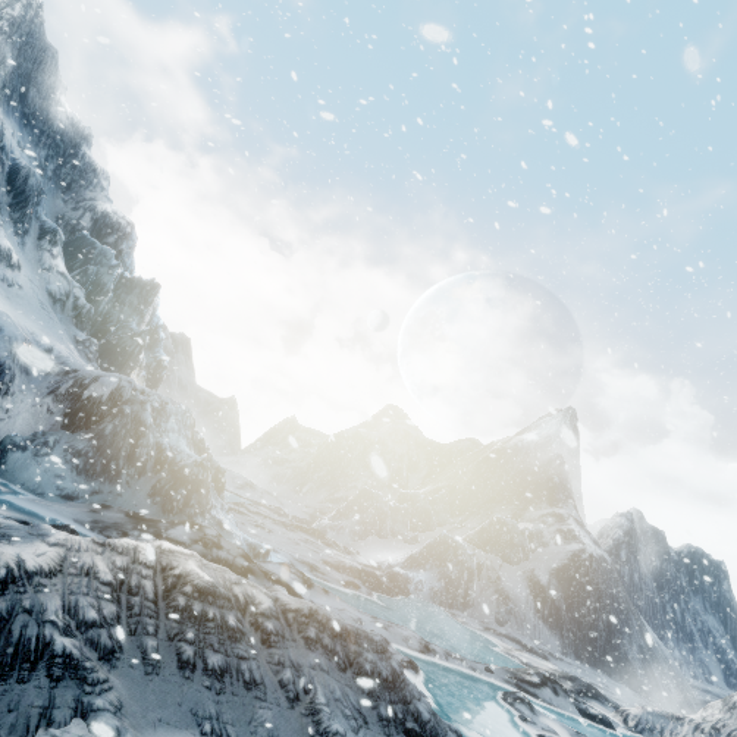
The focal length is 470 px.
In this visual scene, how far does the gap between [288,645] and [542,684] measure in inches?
656

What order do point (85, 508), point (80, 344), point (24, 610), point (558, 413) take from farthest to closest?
point (558, 413), point (80, 344), point (85, 508), point (24, 610)

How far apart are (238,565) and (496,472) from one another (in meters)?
58.7

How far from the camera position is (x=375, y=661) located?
9.69 m

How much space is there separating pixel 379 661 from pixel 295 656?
2013mm

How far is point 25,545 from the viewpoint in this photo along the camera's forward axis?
276 inches

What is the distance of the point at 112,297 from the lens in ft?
116

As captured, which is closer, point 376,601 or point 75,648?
point 75,648

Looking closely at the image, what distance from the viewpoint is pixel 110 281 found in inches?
1365

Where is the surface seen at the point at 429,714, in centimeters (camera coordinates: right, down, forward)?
(125, 725, 963)

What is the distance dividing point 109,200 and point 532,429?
68250 mm

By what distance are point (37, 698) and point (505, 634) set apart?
1428 inches

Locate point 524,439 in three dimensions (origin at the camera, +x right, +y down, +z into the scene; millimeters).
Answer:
(24697, 11586, 75740)

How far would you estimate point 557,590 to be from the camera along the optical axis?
44.9 m

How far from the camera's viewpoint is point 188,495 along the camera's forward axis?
64.8ft

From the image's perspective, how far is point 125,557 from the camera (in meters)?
8.24

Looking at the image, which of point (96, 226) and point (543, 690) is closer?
point (543, 690)

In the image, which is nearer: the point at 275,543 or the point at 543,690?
the point at 543,690

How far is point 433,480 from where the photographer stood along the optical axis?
72095 mm

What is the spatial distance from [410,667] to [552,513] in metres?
48.8

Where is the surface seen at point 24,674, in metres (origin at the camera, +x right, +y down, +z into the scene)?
(-4.09, 3.64, 5.24)

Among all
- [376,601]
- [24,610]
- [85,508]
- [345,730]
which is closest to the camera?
[24,610]

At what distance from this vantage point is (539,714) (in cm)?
1663
